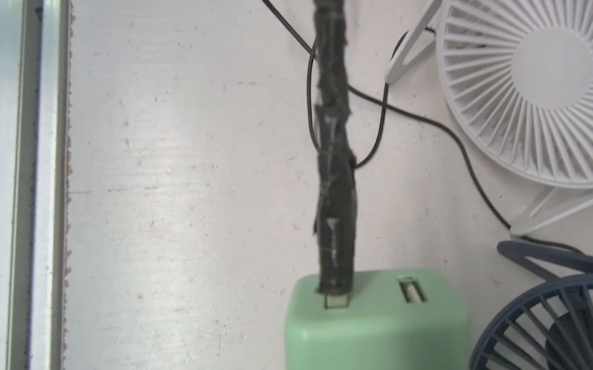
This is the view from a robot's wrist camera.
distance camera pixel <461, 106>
0.193 meters
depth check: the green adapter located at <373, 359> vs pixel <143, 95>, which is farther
pixel <143, 95>
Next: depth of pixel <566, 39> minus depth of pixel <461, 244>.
-0.079 meters
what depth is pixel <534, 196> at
0.221 meters
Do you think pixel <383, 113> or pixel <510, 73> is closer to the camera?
pixel <510, 73>
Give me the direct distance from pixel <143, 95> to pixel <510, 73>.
0.206 meters
